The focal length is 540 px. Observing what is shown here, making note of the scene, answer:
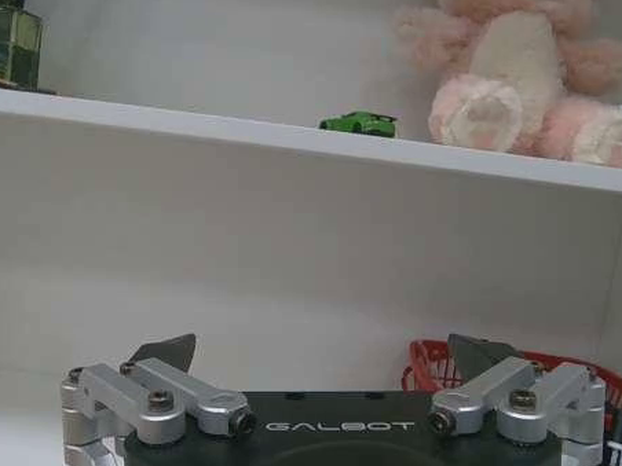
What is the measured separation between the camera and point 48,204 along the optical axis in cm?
67.9

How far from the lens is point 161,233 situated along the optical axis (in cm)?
68.5

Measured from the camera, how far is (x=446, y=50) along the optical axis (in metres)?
0.558

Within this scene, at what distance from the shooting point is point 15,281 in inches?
27.19

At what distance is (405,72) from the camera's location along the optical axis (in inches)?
26.01

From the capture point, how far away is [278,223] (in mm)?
685

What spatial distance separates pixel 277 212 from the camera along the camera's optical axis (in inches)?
26.91

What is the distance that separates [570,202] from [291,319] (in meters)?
0.382

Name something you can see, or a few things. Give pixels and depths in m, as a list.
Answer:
- green toy car [357,124]: 0.484 m
- shelf [128,121]: 0.430 m

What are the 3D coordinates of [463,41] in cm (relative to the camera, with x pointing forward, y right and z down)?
(56.2, 15.8, -19.9)

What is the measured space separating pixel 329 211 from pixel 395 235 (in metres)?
0.089

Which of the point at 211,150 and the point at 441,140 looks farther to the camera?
the point at 211,150

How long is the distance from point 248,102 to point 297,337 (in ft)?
1.002

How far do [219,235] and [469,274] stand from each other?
0.322m

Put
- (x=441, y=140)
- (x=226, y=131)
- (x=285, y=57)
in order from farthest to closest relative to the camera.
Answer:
(x=285, y=57)
(x=441, y=140)
(x=226, y=131)

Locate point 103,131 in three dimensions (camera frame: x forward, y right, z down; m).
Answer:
(0.669, -0.260, -0.128)

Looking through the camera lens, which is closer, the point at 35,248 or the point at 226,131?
the point at 226,131

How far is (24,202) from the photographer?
0.678 meters
